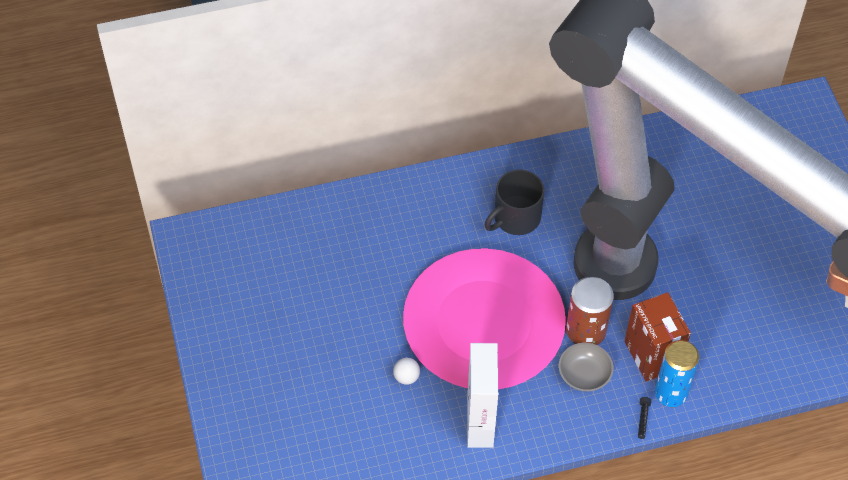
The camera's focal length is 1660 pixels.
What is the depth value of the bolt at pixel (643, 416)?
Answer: Somewhere near 262 cm.
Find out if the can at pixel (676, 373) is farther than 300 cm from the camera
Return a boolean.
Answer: False
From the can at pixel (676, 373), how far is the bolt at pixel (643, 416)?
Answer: Around 11 cm.
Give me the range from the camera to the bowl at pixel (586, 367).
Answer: It's about 268 cm away.
